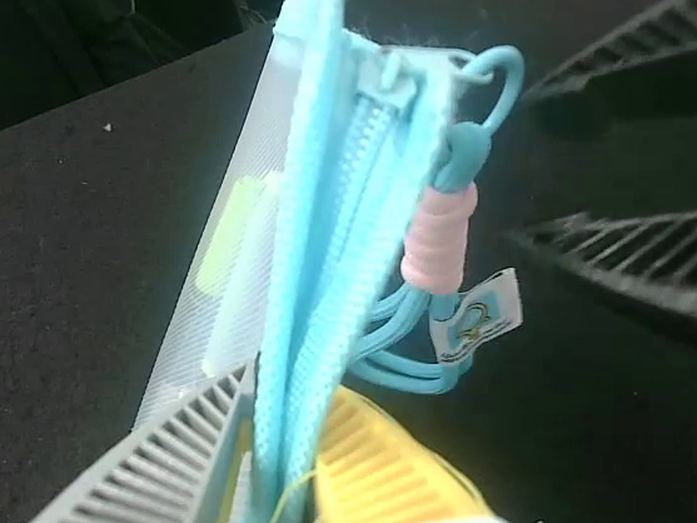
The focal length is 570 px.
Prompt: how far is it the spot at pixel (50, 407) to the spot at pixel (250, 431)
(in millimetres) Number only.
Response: 210

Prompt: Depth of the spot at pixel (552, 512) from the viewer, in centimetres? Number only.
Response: 21.8

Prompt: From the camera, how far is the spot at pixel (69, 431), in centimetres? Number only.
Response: 26.7

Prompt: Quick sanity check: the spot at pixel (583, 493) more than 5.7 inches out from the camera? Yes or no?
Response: yes

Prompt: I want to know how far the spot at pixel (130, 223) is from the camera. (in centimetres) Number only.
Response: 34.1

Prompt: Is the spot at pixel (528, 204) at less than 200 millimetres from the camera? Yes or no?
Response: no

